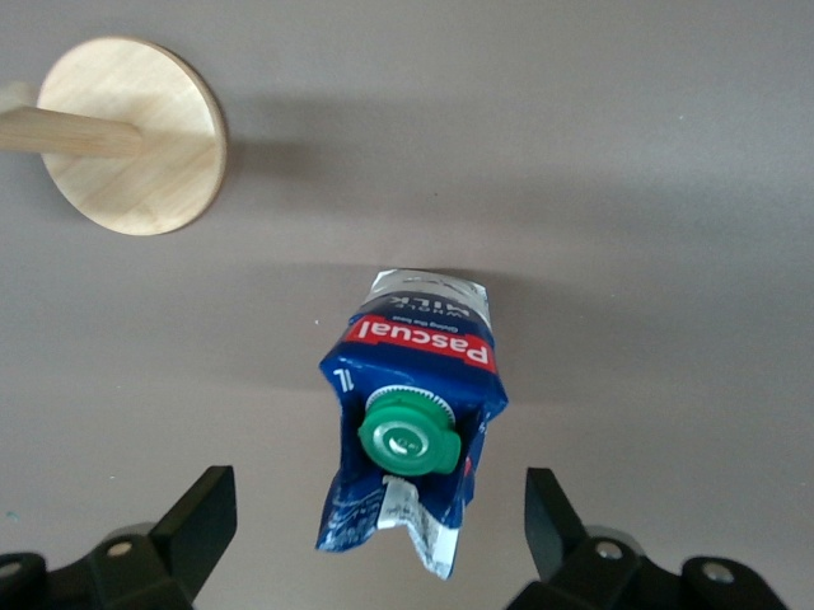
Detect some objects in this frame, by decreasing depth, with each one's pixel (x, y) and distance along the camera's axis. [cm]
wooden mug holder: [125, 130], 30.5 cm
blue milk carton: [413, 375], 17.0 cm

